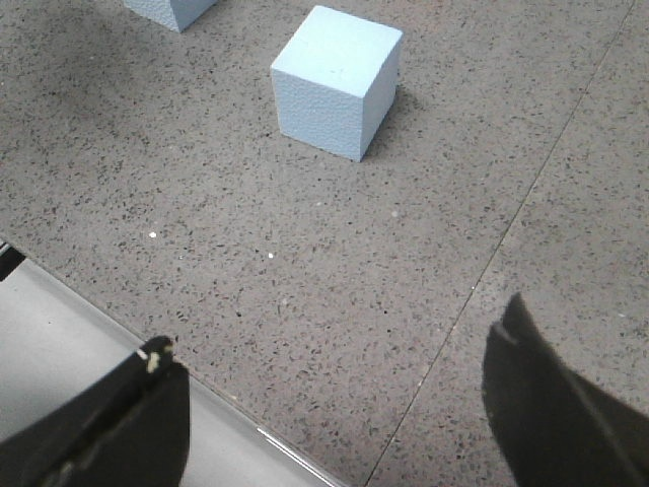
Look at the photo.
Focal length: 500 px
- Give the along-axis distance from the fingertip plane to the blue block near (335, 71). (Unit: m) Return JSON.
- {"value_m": 0.200}
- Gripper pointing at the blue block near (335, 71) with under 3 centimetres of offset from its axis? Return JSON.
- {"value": false}
